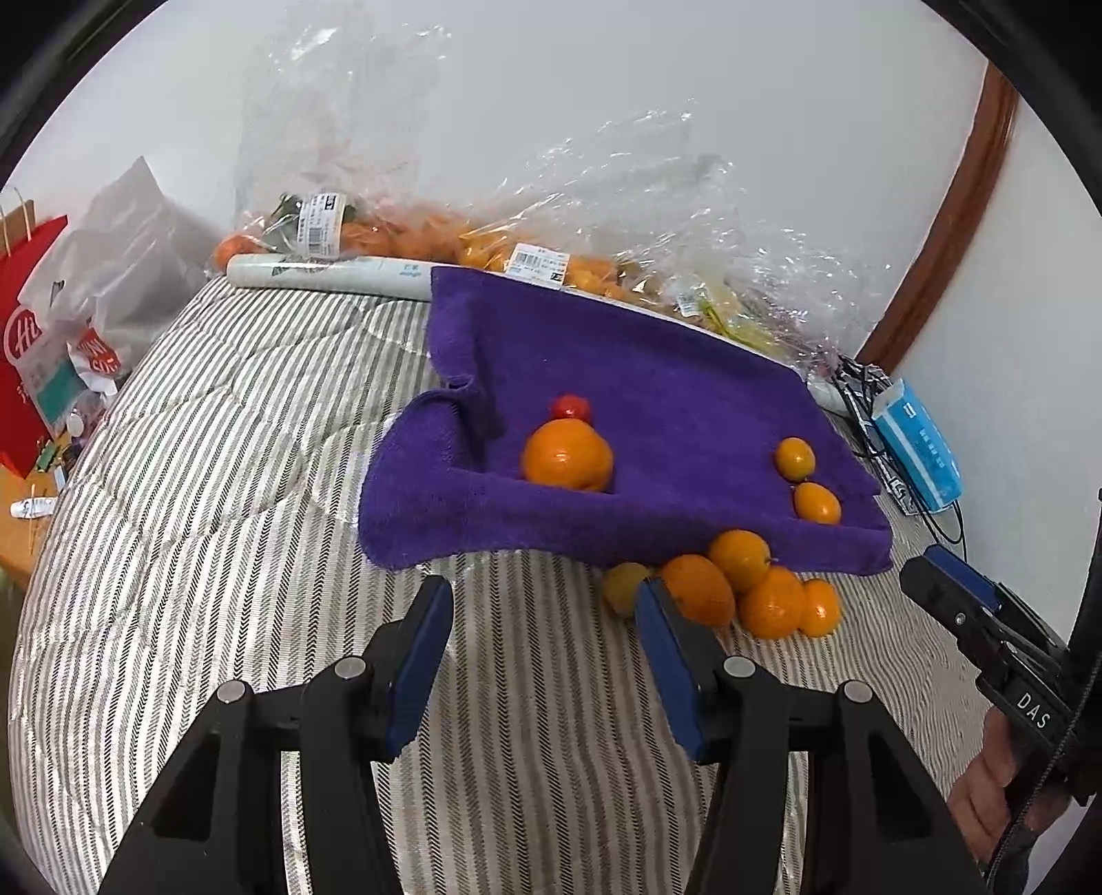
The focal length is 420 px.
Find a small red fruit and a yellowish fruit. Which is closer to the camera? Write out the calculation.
Small red fruit: pixel (570, 407), depth ≈ 24.1 cm
Yellowish fruit: pixel (624, 586), depth ≈ 18.3 cm
Compare the depths: 18.3 < 24.1
Closer to the camera: yellowish fruit
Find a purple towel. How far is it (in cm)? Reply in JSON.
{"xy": [662, 400], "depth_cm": 31.3}
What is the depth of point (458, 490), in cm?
16.9
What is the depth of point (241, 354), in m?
0.230
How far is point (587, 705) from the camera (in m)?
0.160
